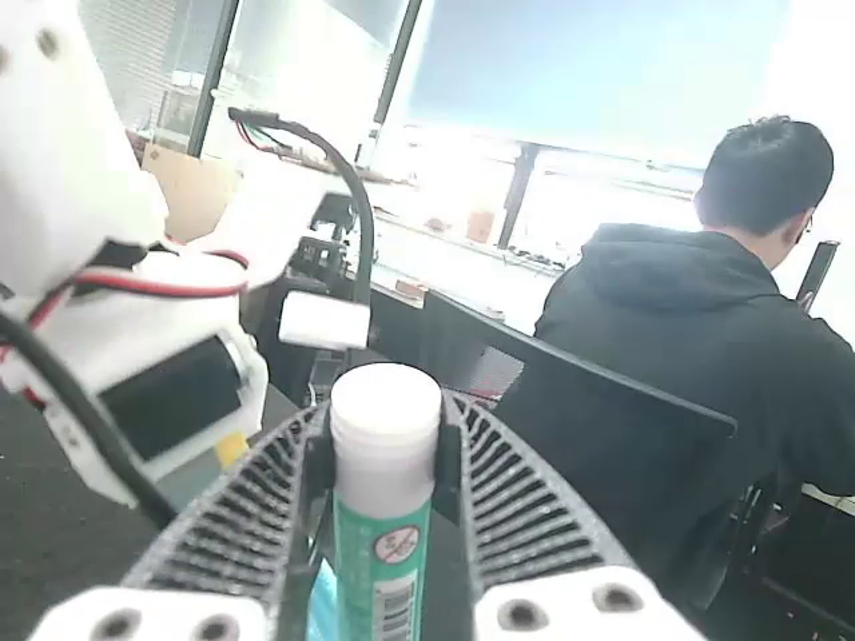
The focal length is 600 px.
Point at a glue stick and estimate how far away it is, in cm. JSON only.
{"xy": [384, 406], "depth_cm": 11.9}
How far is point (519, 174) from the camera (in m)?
3.012
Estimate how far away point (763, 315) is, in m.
0.740
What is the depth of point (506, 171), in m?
3.063
